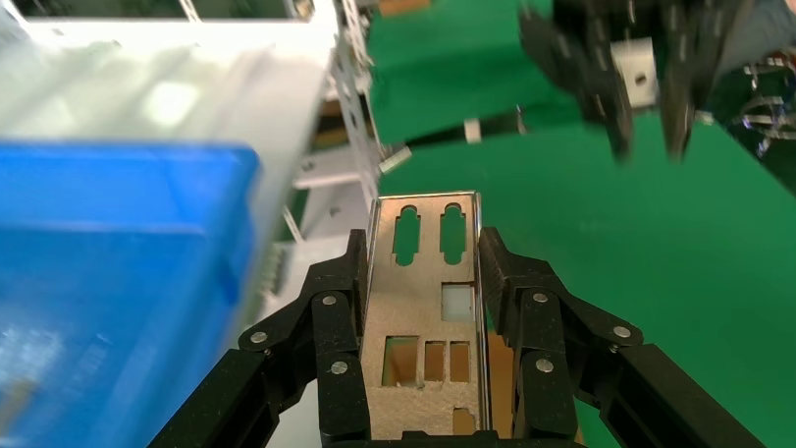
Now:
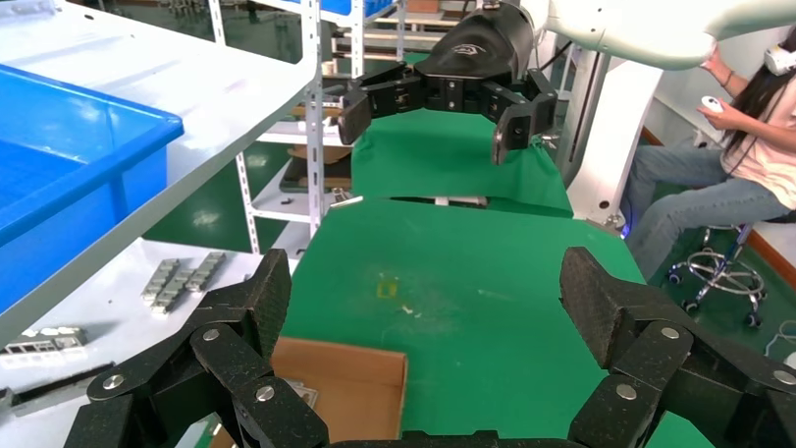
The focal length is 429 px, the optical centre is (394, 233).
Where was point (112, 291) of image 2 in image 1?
hidden
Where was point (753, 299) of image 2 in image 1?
out of view
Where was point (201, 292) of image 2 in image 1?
[273, 297]
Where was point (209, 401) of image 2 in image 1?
on the gripper
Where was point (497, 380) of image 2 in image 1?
[646, 328]
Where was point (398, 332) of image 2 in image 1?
hidden
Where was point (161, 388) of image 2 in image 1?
on the gripper
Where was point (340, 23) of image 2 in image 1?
out of view
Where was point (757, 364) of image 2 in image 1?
on the gripper
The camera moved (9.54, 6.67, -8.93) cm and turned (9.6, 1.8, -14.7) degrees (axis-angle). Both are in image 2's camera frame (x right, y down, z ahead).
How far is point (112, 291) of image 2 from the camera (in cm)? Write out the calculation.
Same point in image 1: hidden, so can't triangulate
Depth by eye ≈ 84.0 cm
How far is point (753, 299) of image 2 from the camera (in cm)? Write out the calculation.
Same point in image 1: out of view, so can't triangulate
Depth by eye ≈ 188.9 cm
